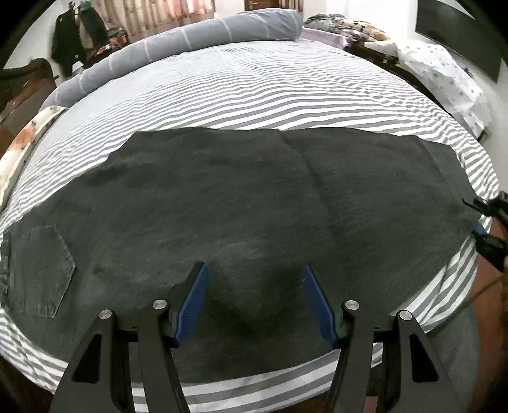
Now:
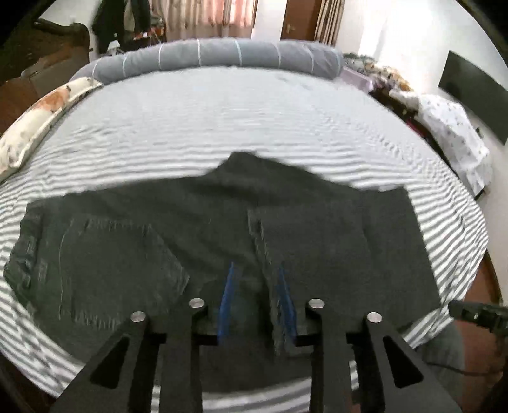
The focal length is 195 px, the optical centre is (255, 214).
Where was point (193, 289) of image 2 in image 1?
[75, 276]
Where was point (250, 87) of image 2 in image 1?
[188, 66]
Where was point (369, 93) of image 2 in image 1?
[344, 48]
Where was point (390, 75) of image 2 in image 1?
[362, 27]
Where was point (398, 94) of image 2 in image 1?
[374, 44]
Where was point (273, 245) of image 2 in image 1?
[137, 222]
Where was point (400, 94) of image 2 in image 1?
[376, 43]
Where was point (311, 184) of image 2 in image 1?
[207, 141]
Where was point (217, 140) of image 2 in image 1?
[129, 128]
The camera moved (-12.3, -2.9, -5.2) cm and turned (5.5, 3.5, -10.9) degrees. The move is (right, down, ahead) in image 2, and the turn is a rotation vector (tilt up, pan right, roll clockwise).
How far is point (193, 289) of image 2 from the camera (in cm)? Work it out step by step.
In image 1: (75, 276)
Lens distortion: too large to triangulate
Depth by eye ~ 14.7 cm
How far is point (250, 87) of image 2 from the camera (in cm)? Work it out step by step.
In image 1: (188, 66)
Lens distortion: too large to triangulate
Depth by eye ~ 49.6 cm
